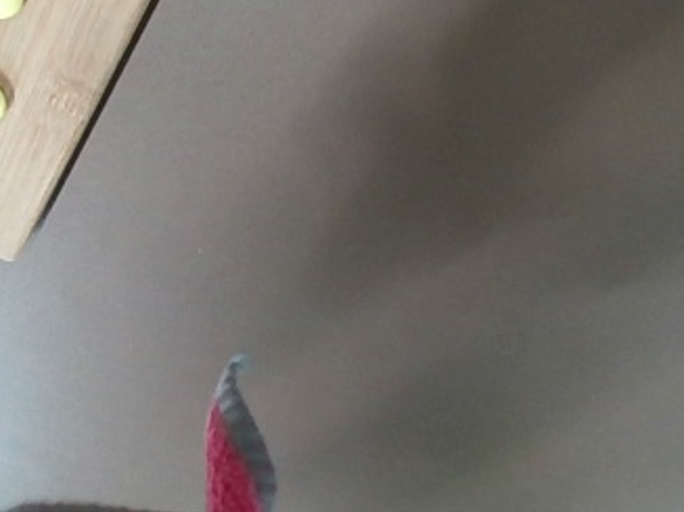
Question: Give me the depth of point 586,258.
Answer: approximately 30.7 cm

Question: Give me the depth of point 486,425.
Answer: approximately 39.3 cm

Question: Give me the depth of point 105,226.
Answer: approximately 34.0 cm

Question: Give me the depth of point 655,195.
Answer: approximately 28.1 cm

Question: Give me the depth of point 51,230.
Answer: approximately 34.6 cm

